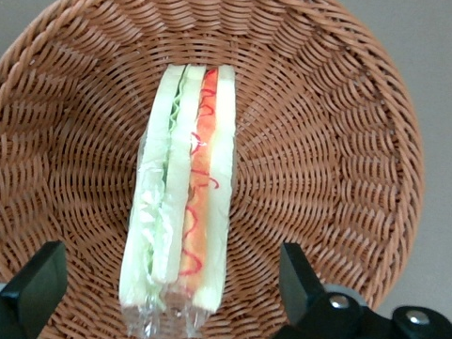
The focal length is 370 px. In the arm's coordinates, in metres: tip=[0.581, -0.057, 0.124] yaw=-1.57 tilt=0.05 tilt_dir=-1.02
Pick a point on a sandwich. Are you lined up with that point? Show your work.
Sandwich: at (182, 202)
Spot straight below the gripper: (176, 241)
Error right in the picture ≈ 0.003 m
Error up in the picture ≈ 0.013 m
Picture right, in the arm's axes = (cos(yaw), sin(yaw)) = (cos(-1.57), sin(-1.57)) = (0.001, -1.000)
Picture up, in the arm's axes = (-sin(yaw), cos(yaw)) = (1.000, 0.001)
Move = error right × picture right + error up × picture up = 0.003 × (0.001, -1.000) + 0.013 × (1.000, 0.001) = (0.013, -0.003) m
Target = tip + move = (0.581, -0.057) + (0.013, -0.003) = (0.594, -0.060) m
Length of the move = √(0.013² + (-0.003)²) = 0.013 m
Lined up (within 0.02 m)? 0.013 < 0.02, so yes
